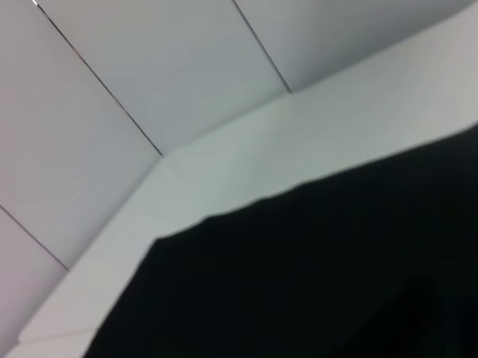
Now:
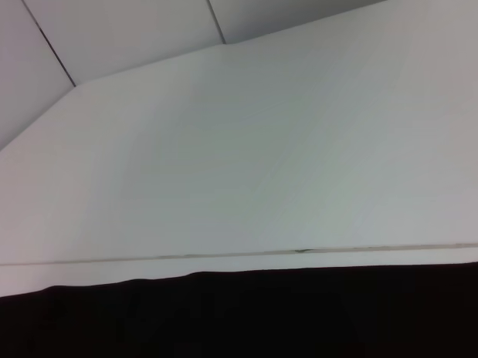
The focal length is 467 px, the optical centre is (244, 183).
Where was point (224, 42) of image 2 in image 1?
[290, 91]
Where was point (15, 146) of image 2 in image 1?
[120, 218]
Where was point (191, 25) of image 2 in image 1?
[256, 82]
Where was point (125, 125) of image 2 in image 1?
[212, 183]
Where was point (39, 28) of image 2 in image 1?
[126, 111]
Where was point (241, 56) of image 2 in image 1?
[307, 100]
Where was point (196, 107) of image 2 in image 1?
[274, 155]
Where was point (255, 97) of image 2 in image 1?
[328, 136]
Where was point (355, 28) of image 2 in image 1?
[414, 52]
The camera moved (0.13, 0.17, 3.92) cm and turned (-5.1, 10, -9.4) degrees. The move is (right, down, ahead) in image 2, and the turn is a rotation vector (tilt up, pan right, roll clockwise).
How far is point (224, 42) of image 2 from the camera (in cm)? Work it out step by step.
Same point in image 1: (290, 91)
Lens distortion: small
Without the rotation = (290, 91) rotated by (5.1, -10, 9.4) degrees = (227, 50)
Shift in y = 50 − 42 = 8 px, too small to triangulate
Estimated depth ≈ 92.7 cm
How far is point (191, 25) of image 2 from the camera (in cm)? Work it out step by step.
Same point in image 1: (256, 82)
Lens distortion: small
Without the rotation = (256, 82) rotated by (5.1, -10, 9.4) degrees = (194, 33)
Shift in y = 33 − 25 = 8 px, too small to triangulate
Estimated depth ≈ 91.7 cm
